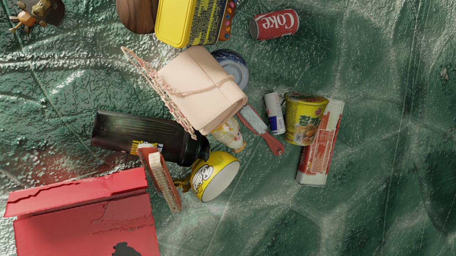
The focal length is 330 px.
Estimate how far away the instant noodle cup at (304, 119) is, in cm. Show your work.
Opposite edges: (305, 92), (305, 146)
Actual size parallel to the image plane ≈ 12.3 cm
Apparent size = 146 - 92 = 54 px
Distance from the camera = focal length * actual size / apparent size = 330 * 12.3 / 54 = 75.2 cm
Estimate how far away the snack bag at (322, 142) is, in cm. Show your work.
Opposite edges: (330, 98), (309, 185)
Actual size parallel to the image plane ≈ 22.3 cm
Apparent size = sqrt((330 - 309)^2 + (185 - 98)^2) = 89 px
Distance from the camera = focal length * actual size / apparent size = 330 * 22.3 / 89 = 82.7 cm
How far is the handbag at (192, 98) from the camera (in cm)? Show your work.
Opposite edges: (121, 46), (195, 139)
Actual size parallel to the image plane ≈ 20.7 cm
Apparent size = sqrt((195 - 121)^2 + (139 - 46)^2) = 119 px
Distance from the camera = focal length * actual size / apparent size = 330 * 20.7 / 119 = 57.4 cm
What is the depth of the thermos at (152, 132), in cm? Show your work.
Opposite edges: (94, 124), (210, 150)
Actual size parallel to the image plane ≈ 23.5 cm
Apparent size = sqrt((210 - 94)^2 + (150 - 124)^2) = 119 px
Distance from the camera = focal length * actual size / apparent size = 330 * 23.5 / 119 = 65.2 cm
